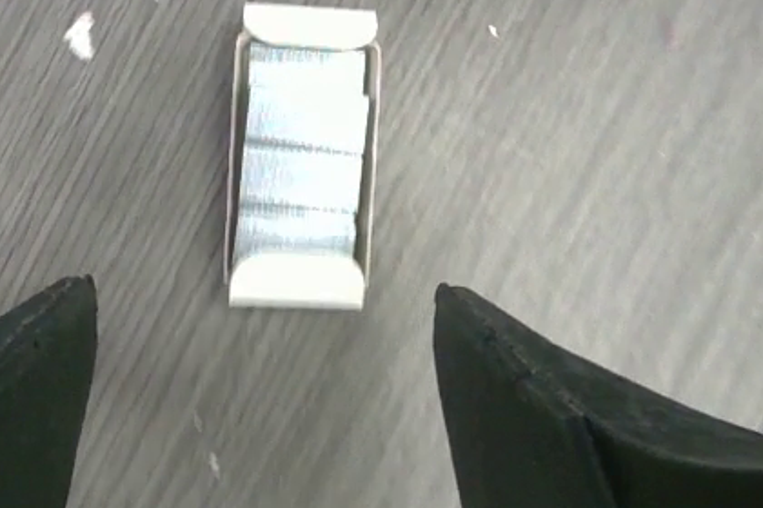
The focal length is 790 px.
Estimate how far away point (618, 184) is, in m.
0.189
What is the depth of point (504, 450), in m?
0.103
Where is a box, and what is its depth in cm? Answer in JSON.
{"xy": [278, 280], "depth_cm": 16.9}
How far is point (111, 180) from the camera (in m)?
0.182
